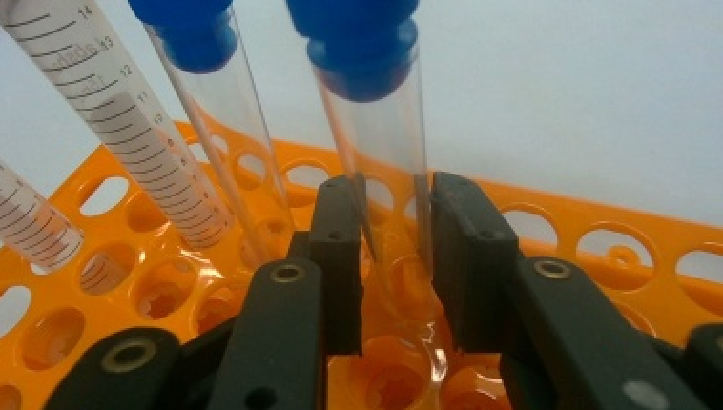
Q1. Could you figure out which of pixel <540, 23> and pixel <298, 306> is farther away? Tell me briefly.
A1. Between pixel <540, 23> and pixel <298, 306>, the object deeper in the scene is pixel <540, 23>.

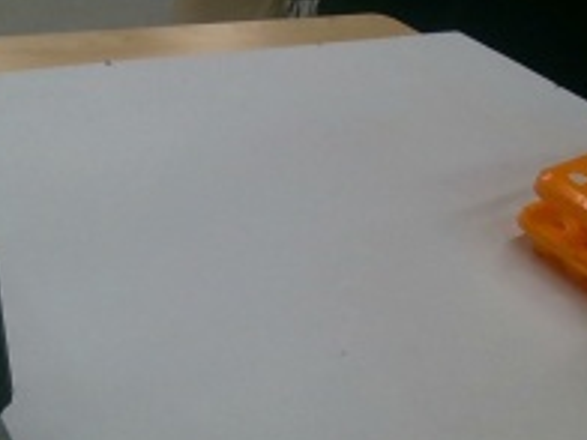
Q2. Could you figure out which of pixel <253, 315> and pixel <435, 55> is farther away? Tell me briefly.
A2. Between pixel <253, 315> and pixel <435, 55>, the object deeper in the scene is pixel <435, 55>.

